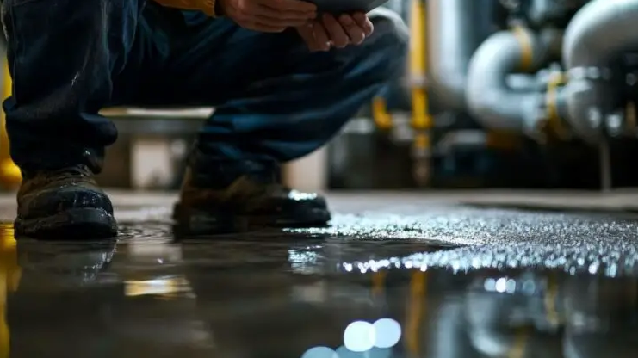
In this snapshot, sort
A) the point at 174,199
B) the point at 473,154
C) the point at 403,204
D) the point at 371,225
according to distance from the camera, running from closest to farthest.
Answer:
the point at 371,225 < the point at 403,204 < the point at 174,199 < the point at 473,154

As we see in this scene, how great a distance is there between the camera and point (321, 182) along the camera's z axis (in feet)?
9.62

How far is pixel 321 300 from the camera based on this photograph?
39 cm

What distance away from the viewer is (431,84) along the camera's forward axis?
2792 mm

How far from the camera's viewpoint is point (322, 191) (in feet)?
9.20

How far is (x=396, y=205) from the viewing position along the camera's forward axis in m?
1.54

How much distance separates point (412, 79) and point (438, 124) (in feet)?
0.83

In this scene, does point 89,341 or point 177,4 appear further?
point 177,4

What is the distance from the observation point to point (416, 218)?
1062 millimetres

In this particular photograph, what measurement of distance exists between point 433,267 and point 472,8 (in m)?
2.52

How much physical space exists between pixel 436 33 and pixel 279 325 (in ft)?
8.38

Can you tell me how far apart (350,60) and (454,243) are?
49 cm

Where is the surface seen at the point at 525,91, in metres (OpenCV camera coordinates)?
(0.79, -0.33, 2.50)

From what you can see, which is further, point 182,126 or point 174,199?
point 182,126

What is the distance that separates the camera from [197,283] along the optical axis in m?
0.45

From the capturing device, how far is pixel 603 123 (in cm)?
210

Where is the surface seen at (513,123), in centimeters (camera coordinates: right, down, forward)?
(75, -21, 249)

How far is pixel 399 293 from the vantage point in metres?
0.42

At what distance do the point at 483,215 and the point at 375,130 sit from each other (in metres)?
1.97

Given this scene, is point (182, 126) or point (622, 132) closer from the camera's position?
point (622, 132)

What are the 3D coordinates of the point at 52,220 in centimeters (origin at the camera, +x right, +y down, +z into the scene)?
(-30, 5, 73)

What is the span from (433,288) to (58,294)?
24 cm

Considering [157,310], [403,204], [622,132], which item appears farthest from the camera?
[622,132]
